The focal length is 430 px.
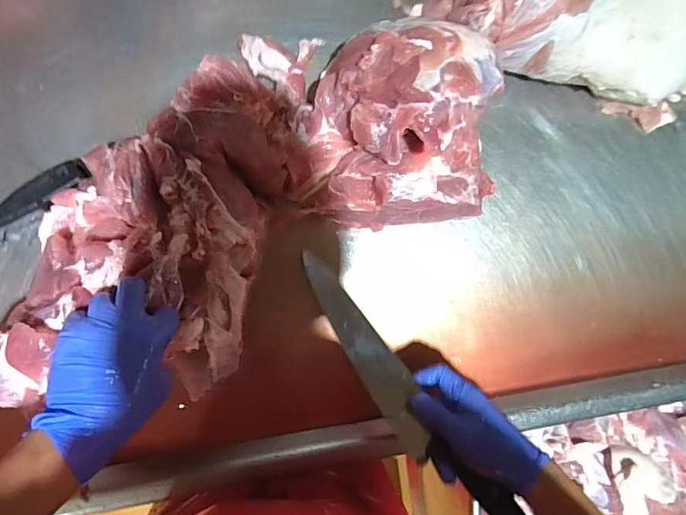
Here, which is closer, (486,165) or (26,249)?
(26,249)

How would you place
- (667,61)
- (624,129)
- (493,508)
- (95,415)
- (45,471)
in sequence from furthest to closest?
(624,129) > (667,61) > (493,508) > (95,415) > (45,471)

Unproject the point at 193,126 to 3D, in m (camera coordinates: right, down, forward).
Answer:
(-0.150, -0.131, 0.430)

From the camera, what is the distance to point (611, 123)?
0.571m

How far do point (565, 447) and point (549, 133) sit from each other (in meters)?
0.672

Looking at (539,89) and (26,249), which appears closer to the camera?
(26,249)

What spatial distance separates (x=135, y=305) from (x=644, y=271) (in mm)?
610

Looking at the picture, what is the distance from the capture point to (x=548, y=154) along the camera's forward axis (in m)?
0.558

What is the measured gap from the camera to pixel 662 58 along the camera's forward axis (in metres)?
0.503

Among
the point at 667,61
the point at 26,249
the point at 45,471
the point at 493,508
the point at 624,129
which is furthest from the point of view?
the point at 624,129

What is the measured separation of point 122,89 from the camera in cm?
47.6

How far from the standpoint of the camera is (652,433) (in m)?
0.947

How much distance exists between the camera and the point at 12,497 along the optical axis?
273 millimetres

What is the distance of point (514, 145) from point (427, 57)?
0.698 ft

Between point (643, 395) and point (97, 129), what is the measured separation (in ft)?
2.334

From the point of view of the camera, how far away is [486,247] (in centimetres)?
54.1

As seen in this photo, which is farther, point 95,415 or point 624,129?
point 624,129

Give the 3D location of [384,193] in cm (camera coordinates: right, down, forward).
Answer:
(4.3, -6.6, 44.8)

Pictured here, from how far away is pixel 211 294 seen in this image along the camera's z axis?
1.408 feet

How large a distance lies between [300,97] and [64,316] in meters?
0.329

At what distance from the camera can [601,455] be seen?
0.907 m

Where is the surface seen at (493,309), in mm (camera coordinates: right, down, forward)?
(188, 65, 542)

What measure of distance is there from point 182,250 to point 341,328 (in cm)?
18.3
